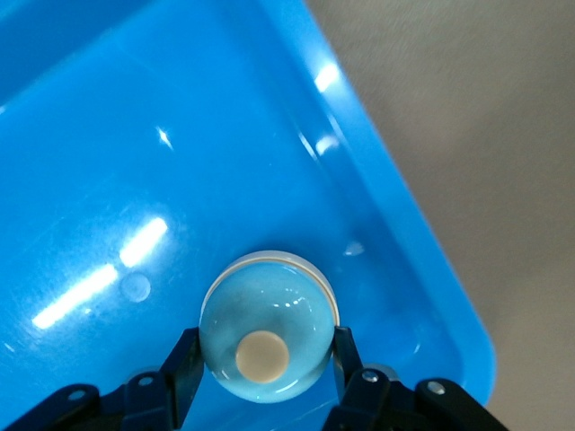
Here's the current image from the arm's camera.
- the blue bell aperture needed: 5.3 cm
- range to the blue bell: 12.3 cm
